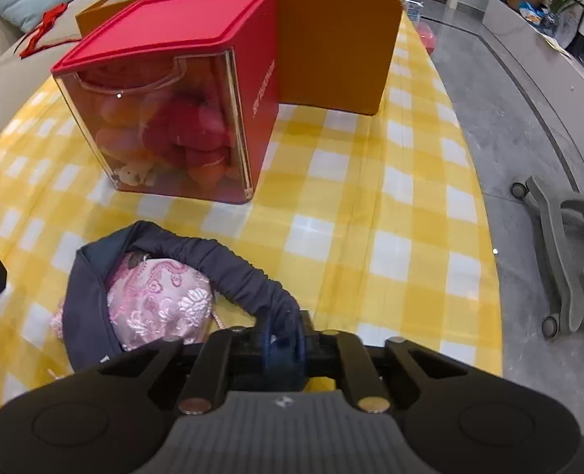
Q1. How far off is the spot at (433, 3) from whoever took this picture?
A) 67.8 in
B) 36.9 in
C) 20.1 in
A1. A

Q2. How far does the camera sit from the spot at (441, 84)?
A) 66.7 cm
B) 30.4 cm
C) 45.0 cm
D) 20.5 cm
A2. B

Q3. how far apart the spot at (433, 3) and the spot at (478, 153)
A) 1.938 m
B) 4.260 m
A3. A

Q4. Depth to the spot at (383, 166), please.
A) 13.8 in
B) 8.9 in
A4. B

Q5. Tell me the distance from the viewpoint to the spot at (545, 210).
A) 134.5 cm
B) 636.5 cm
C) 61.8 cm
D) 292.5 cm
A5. C

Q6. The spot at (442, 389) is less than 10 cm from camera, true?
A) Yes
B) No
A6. A

